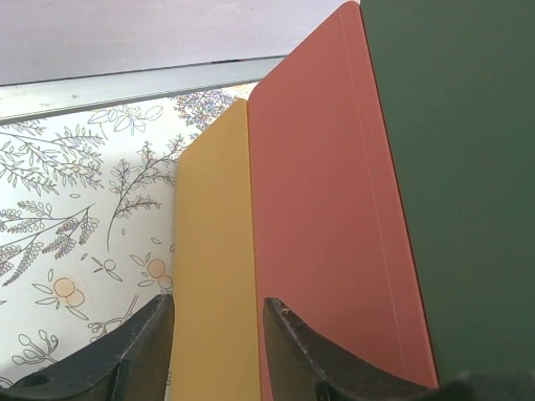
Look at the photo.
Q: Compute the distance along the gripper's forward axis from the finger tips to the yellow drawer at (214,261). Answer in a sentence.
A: The approach depth from the fingertips to the yellow drawer at (214,261) is about 56 millimeters.
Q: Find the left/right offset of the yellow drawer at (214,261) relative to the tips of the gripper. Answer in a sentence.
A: Measured sideways from the fingers, the position of the yellow drawer at (214,261) is 3 millimeters left.
